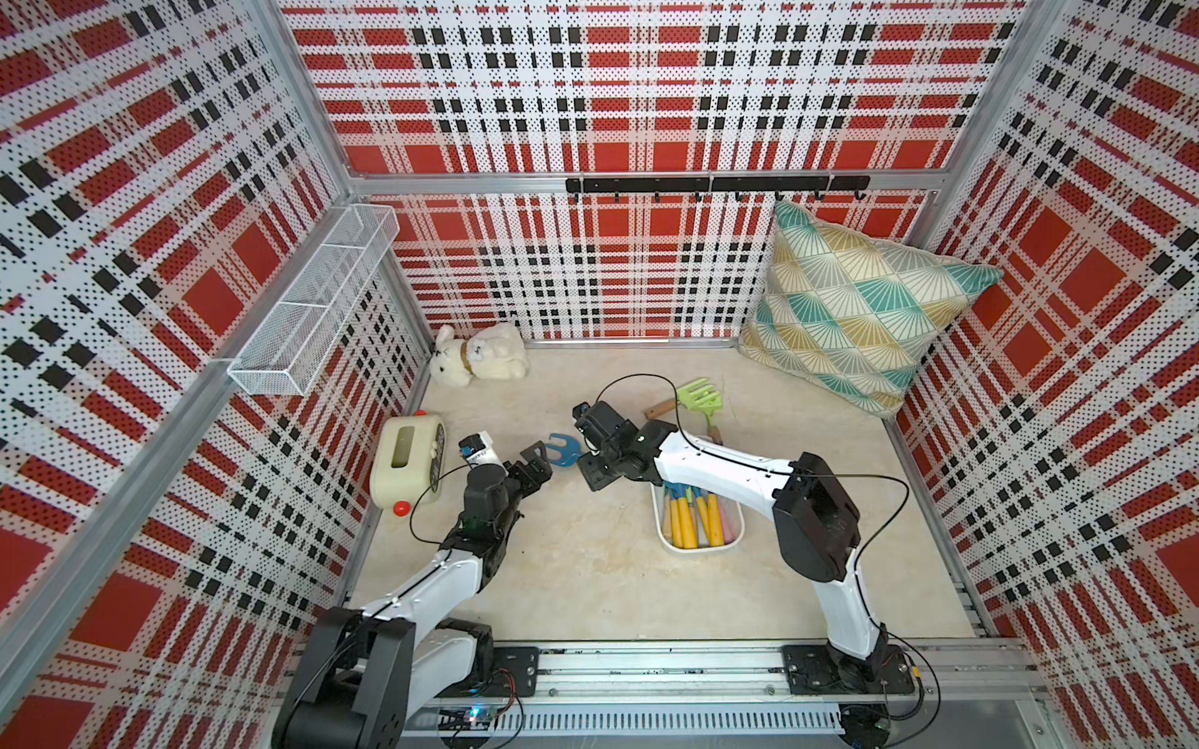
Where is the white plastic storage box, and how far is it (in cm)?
(690, 520), 87.4 cm
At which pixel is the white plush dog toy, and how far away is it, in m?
(499, 351), 1.067 m
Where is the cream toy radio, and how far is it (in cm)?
(407, 468), 88.8 cm
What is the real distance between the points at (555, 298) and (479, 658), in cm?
82.3
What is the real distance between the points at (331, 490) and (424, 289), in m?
0.528
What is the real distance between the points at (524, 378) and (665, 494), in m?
0.456
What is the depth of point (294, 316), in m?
0.734
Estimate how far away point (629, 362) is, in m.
1.247
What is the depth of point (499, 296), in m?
1.179
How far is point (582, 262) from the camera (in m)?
1.104
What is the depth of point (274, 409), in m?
0.738
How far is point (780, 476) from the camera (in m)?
0.532
